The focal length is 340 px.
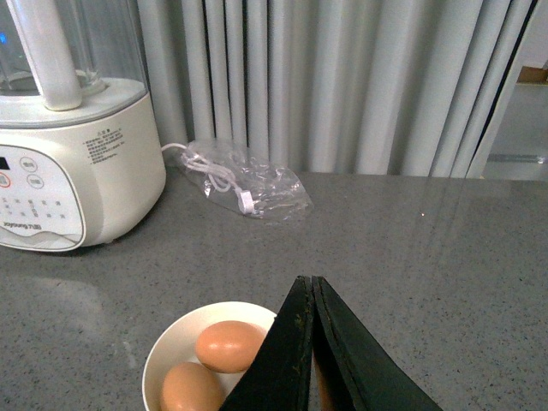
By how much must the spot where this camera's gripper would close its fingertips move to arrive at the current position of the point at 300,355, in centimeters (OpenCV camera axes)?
(-0.3, 0.6, -3.3)

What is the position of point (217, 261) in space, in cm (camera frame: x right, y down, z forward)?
(-7.0, 6.3, 41.4)

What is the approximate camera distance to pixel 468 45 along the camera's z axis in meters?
0.491

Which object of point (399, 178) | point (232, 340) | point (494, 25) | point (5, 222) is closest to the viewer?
point (232, 340)

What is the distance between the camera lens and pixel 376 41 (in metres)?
0.526

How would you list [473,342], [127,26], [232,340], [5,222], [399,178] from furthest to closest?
1. [399,178]
2. [127,26]
3. [5,222]
4. [473,342]
5. [232,340]

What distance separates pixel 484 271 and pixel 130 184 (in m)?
0.438

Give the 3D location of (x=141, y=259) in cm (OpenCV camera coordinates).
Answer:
(-16.2, 6.1, 41.5)

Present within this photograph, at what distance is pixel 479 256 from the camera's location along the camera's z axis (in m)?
0.430

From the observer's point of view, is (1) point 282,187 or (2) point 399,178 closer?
(1) point 282,187

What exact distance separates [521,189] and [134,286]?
623 millimetres

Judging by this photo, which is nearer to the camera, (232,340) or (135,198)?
(232,340)

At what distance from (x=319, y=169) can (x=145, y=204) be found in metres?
0.325

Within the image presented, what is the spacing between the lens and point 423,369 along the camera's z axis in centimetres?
29.7

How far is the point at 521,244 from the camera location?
451mm

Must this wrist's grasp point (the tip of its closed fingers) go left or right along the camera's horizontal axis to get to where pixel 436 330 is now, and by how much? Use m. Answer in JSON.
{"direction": "right", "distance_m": 0.151}

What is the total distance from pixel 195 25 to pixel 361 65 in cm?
26.6

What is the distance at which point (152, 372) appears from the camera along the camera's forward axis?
24.8 centimetres

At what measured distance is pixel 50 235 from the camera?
0.380m

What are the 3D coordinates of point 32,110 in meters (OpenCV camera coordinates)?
(-0.249, -0.103, 0.347)

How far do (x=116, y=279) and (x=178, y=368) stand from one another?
175mm

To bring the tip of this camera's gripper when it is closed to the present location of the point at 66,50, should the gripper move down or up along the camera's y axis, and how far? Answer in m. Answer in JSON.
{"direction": "up", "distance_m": 0.172}

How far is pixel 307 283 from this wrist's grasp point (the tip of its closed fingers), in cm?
0.6

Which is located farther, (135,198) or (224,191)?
(224,191)

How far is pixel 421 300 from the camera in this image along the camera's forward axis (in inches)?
14.38

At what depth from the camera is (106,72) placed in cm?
42.4

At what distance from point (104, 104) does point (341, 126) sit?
0.383m
